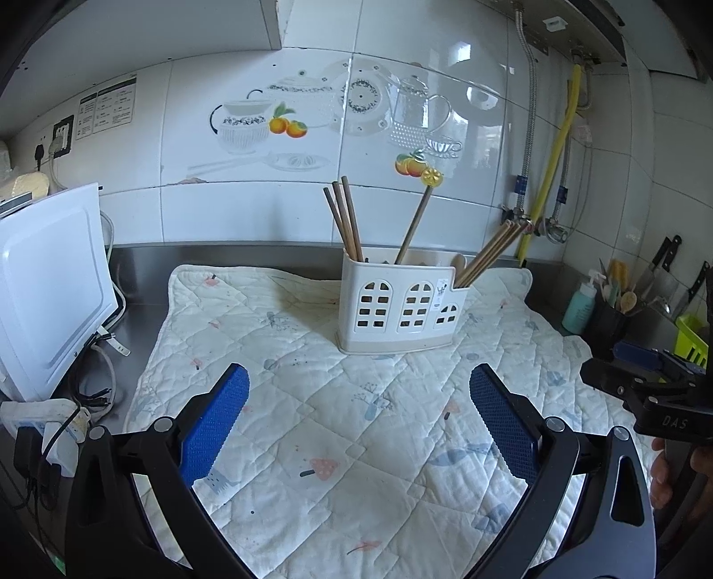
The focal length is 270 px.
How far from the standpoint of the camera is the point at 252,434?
244mm

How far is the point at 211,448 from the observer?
7.1 cm

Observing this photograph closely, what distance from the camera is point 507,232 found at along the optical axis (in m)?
0.300

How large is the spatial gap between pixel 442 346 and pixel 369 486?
0.274 meters

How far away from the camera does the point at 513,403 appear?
0.077 metres

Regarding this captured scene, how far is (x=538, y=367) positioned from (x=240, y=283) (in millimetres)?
540

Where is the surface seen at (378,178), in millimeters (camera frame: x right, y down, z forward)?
(34, -195, 460)

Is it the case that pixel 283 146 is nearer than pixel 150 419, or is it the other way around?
pixel 150 419

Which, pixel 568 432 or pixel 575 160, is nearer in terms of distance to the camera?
pixel 568 432

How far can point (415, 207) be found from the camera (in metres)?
0.499

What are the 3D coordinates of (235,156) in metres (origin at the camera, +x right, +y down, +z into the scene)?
(-0.208, -0.221, 0.391)

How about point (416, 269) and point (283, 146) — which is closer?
point (416, 269)

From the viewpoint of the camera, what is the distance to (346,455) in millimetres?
239

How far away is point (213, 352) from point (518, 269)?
0.639 meters

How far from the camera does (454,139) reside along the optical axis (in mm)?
448

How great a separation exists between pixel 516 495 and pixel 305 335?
1.200 feet

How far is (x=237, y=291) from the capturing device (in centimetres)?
45.2

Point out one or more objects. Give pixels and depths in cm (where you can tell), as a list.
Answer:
- white appliance (49, 285)
- tabletop (138, 263): 41.1 cm
- quilted mat (311, 401): 30.1 cm
- white utensil holder (401, 307): 37.2 cm
